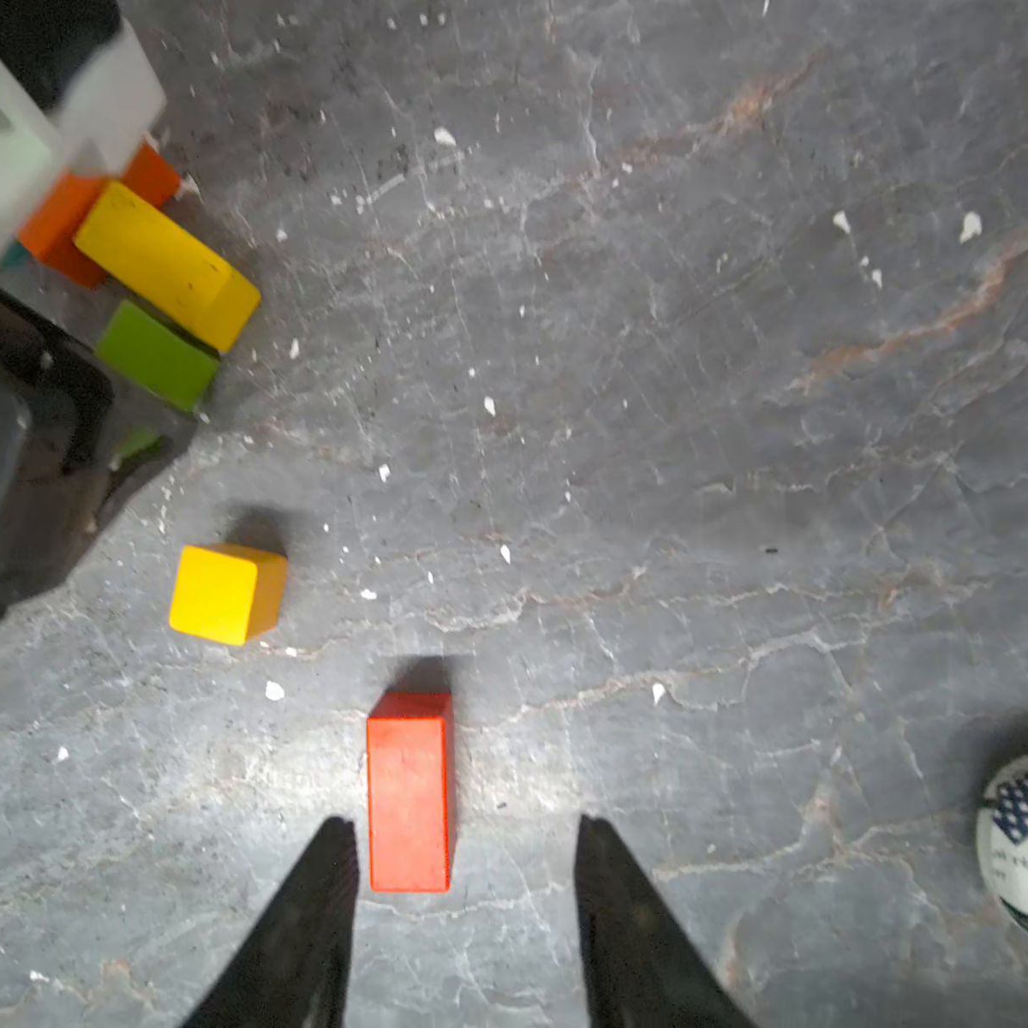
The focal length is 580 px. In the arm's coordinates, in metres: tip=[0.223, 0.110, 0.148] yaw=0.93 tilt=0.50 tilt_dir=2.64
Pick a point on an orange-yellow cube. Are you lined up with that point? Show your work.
Orange-yellow cube: at (231, 580)
Where the gripper would land: (509, 660)
Offset right in the picture ≈ -0.101 m
Offset up in the picture ≈ 0.031 m
Picture right, in the arm's axes = (cos(yaw), sin(yaw)) = (cos(0.93), sin(0.93)) = (0.598, 0.802)
Picture up, in the arm's axes = (-sin(yaw), cos(yaw)) = (-0.802, 0.598)
Move = offset right · picture right + offset up · picture up = -0.101 · (0.598, 0.802) + 0.031 · (-0.802, 0.598) = (-0.085, -0.062) m
Goal = tip + move = (0.223, 0.110) + (-0.085, -0.062) = (0.138, 0.048) m
Distance to move = √((-0.085)² + (-0.062)²) = 0.105 m
Lined up (within 0.02 m)? 0.105 ≥ 0.02, so no
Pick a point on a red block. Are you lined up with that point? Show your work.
Red block: at (409, 726)
Where the gripper would land: (509, 660)
Offset right in the picture ≈ -0.035 m
Offset up in the picture ≈ -0.017 m
Picture right, in the arm's axes = (cos(yaw), sin(yaw)) = (cos(0.93), sin(0.93)) = (0.598, 0.802)
Picture up, in the arm's axes = (-sin(yaw), cos(yaw)) = (-0.802, 0.598)
Move = offset right · picture right + offset up · picture up = -0.035 · (0.598, 0.802) + (-0.017) · (-0.802, 0.598) = (-0.007, -0.038) m
Goal = tip + move = (0.223, 0.110) + (-0.007, -0.038) = (0.216, 0.072) m
Distance to move = √((-0.007)² + (-0.038)²) = 0.039 m
Lined up (within 0.02 m)? 0.039 ≥ 0.02, so no
